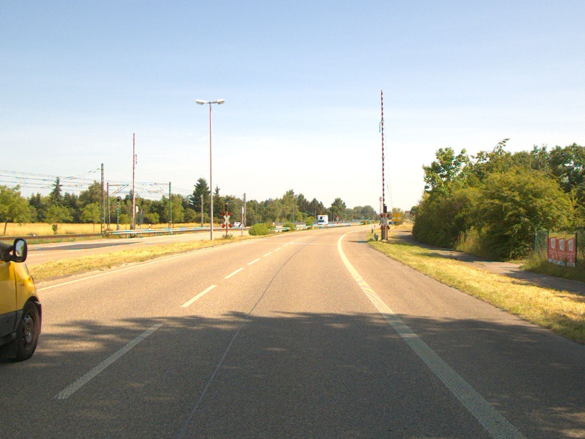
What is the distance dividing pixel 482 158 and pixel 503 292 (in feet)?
148

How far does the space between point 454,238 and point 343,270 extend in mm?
28592

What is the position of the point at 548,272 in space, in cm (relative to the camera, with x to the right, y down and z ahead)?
(1013, 197, 2520)

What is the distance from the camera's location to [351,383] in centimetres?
615

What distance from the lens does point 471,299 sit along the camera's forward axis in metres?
13.0

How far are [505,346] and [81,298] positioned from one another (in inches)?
321

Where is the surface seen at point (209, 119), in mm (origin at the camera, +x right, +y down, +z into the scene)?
(-6150, -7118, 48029)

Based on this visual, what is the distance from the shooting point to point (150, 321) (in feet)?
32.4

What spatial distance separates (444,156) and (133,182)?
1229 inches

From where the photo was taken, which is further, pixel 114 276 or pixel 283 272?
pixel 283 272

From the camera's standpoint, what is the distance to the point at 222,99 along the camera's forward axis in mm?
48088

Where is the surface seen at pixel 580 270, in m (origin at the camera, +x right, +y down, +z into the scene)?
(10.46, 1.76, 23.19)

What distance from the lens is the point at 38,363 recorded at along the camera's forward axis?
6.96m

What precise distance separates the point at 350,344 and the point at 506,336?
224 cm

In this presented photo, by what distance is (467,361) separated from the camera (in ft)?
23.3

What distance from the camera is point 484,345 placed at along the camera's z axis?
26.8ft

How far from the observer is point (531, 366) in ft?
22.5

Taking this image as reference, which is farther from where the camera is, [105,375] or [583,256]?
[583,256]

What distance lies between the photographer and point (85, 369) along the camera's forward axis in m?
6.60

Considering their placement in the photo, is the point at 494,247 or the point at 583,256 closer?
the point at 583,256

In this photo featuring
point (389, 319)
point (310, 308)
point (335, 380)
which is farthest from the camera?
point (310, 308)

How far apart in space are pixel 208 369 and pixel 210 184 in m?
41.7

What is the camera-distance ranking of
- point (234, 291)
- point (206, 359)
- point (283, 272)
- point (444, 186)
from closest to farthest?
point (206, 359)
point (234, 291)
point (283, 272)
point (444, 186)
